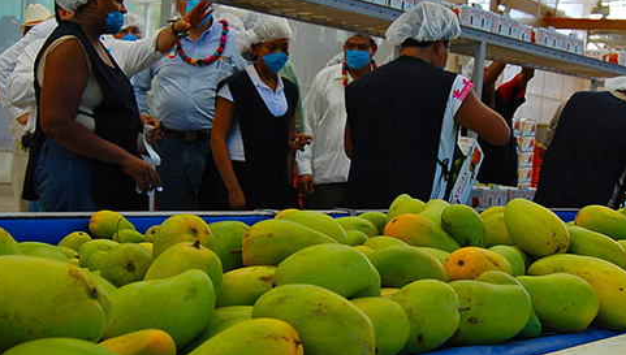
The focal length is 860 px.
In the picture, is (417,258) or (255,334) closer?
(255,334)

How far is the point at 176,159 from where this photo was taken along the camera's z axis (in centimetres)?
411

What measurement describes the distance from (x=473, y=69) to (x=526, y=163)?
120 inches

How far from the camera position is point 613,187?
12.4ft

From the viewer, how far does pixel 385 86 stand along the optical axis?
3.16 metres

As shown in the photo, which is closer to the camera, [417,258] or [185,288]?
[185,288]

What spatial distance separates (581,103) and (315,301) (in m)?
3.16

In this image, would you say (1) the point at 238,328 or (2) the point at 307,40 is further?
(2) the point at 307,40

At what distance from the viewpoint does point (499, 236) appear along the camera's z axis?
69.4 inches

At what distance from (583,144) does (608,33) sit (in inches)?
780

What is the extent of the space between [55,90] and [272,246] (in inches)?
59.5

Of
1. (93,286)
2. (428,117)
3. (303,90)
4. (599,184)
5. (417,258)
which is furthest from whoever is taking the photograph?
(303,90)

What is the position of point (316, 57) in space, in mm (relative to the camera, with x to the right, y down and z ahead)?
(65, -1730, 12524)

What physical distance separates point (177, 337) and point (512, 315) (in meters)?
0.56

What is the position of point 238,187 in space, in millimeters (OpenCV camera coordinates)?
(-312, 46, 3658)

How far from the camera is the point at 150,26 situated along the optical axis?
1171cm

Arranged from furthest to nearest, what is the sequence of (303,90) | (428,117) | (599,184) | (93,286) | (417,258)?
(303,90), (599,184), (428,117), (417,258), (93,286)

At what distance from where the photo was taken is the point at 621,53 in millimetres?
7233

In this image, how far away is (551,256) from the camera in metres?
1.62

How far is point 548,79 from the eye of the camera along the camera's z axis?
19399 millimetres

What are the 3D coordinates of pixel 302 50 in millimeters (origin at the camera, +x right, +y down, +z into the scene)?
(-139, -1802, 12263)

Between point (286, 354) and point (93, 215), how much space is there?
120cm

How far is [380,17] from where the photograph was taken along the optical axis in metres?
4.60
